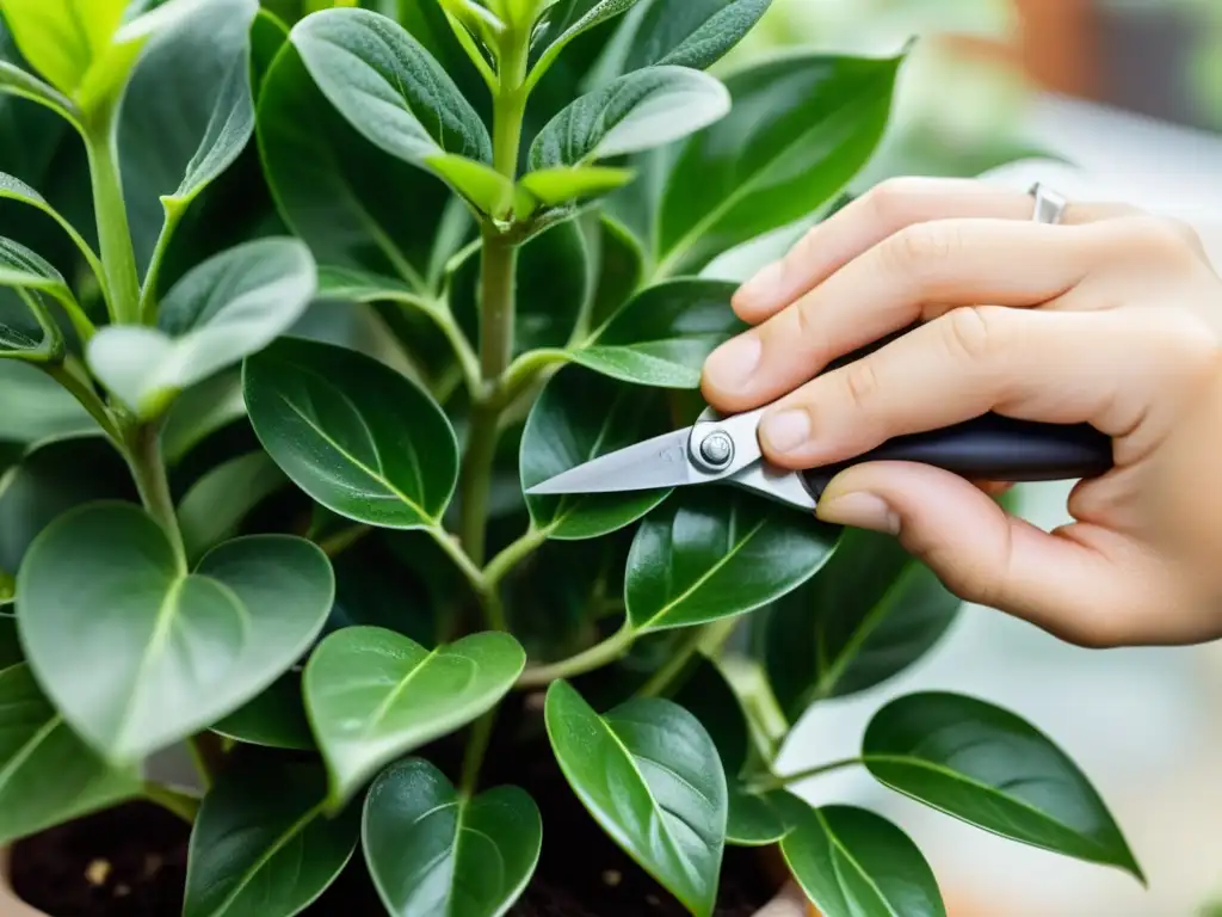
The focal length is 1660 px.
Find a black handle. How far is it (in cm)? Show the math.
Position in the image: (994, 453)
Edges: (803, 472), (1111, 448)
Size in pixels = sqrt((1111 - 803)**2 + (472 - 448)**2) = 309 px
True size ~ 7.3 cm
Depth = focal length * true size / size in pixels = 1660 * 7.3 / 309 = 39.2 cm
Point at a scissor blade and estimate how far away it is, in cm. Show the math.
Position in the image: (628, 468)
Edges: (526, 492), (687, 455)
Size in pixels = sqrt((687 - 526)**2 + (492 - 455)**2) = 165 px
True size ~ 3.9 cm
Depth = focal length * true size / size in pixels = 1660 * 3.9 / 165 = 39.2 cm
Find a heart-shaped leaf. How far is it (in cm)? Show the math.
Position in the image: (161, 625)
Edges: (22, 634), (325, 613)
Size in pixels = sqrt((325 - 22)**2 + (634 - 613)**2) = 304 px
True size ~ 5.7 cm
Depth = focal length * true size / size in pixels = 1660 * 5.7 / 304 = 31.1 cm
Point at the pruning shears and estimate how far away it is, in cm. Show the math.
Position in the image: (806, 490)
Edges: (531, 490), (1109, 445)
Size in pixels = sqrt((1109 - 531)**2 + (490 - 445)**2) = 580 px
True size ~ 13.7 cm
Depth = focal length * true size / size in pixels = 1660 * 13.7 / 580 = 39.2 cm
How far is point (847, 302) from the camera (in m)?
0.39
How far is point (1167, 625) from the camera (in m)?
0.40
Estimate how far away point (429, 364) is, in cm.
45.9
